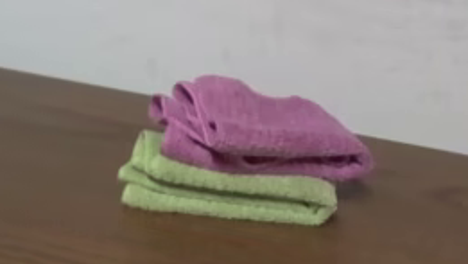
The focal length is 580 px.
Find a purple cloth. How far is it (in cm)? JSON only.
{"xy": [241, 132], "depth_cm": 41.6}
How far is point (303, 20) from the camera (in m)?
0.623
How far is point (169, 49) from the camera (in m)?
0.664
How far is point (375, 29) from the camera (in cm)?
61.4
